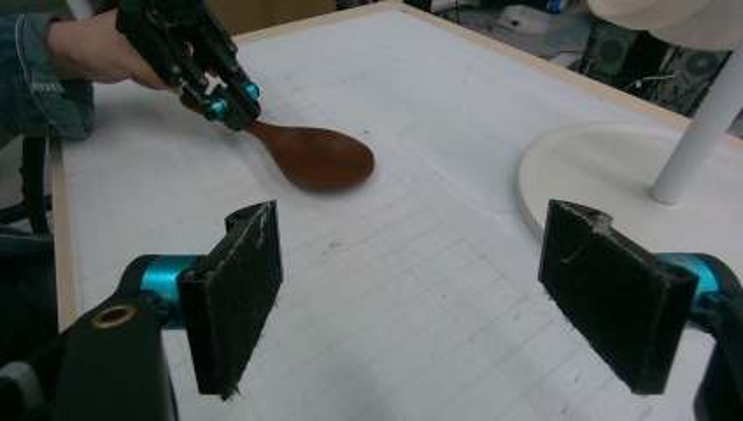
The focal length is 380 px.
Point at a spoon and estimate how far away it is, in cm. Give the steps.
Position in the image: (323, 160)
Opposite edges: (269, 152), (373, 166)
Apparent size = sqrt((373 - 269)**2 + (166 - 152)**2) = 105 px
Physical size ~ 9.2 cm
Distance = focal length * physical size / apparent size = 380 * 9.2 / 105 = 33.3 cm
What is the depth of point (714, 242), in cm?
24.7
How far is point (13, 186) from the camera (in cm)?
136.7
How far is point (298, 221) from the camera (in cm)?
29.0
